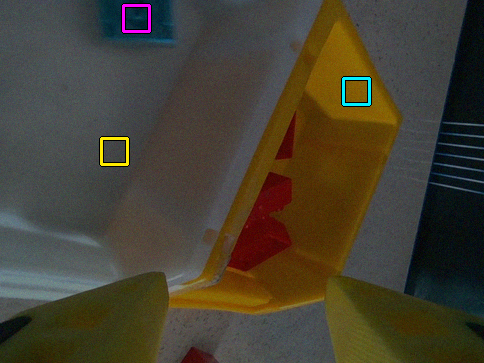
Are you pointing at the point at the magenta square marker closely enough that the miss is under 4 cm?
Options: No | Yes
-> No
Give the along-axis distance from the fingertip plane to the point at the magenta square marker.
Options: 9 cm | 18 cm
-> 9 cm
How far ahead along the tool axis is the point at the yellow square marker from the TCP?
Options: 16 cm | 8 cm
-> 8 cm
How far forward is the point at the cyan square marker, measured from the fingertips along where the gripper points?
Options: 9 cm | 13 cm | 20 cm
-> 13 cm
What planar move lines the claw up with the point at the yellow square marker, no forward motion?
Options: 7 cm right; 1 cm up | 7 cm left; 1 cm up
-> 7 cm left; 1 cm up
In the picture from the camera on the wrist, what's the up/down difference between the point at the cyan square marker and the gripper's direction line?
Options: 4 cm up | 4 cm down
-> 4 cm up
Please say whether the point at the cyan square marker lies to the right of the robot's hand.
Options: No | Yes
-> Yes
